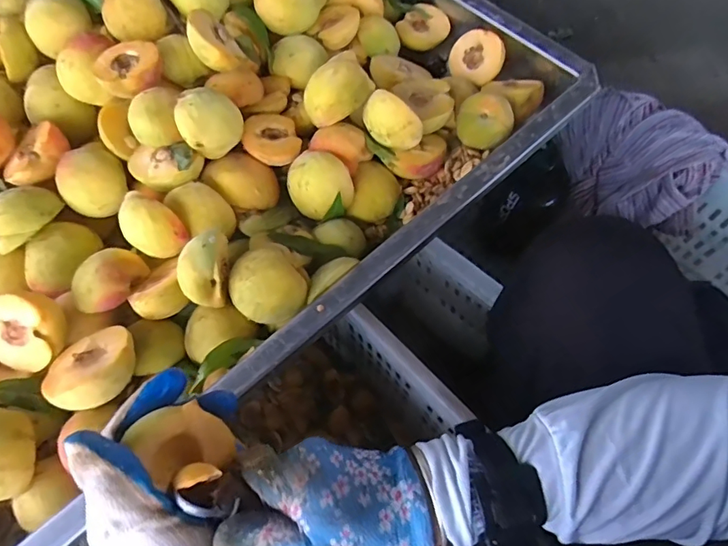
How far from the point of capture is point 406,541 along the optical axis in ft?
0.89

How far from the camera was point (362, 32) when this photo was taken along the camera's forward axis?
523mm

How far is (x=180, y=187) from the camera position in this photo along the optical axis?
0.41m

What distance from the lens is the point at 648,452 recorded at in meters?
0.27

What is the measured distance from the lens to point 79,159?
0.43m

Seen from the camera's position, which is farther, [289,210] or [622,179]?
[622,179]

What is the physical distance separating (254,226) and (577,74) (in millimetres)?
348

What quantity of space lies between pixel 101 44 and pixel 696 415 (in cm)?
55.3

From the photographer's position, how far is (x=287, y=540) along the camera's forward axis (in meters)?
0.26

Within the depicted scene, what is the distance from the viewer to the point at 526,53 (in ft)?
1.67

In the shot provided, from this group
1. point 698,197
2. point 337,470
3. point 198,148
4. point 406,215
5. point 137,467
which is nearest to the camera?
point 137,467

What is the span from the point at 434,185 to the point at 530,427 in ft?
0.81

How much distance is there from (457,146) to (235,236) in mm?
235

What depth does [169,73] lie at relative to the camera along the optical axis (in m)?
0.45

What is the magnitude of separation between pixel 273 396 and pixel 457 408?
13.90 inches

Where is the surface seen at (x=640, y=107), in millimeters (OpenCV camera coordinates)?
(365, -218, 642)

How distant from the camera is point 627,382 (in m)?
0.31

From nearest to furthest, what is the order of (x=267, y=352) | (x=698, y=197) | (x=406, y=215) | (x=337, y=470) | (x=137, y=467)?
1. (x=137, y=467)
2. (x=337, y=470)
3. (x=267, y=352)
4. (x=406, y=215)
5. (x=698, y=197)

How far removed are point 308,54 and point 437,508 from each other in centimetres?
43.3

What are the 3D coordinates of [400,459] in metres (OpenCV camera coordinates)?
(0.022, 0.114, 0.297)

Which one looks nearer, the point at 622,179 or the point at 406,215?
the point at 406,215

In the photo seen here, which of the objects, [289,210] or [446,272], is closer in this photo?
[289,210]

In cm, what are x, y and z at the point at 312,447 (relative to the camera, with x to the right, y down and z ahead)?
(-3.1, 10.3, 28.8)
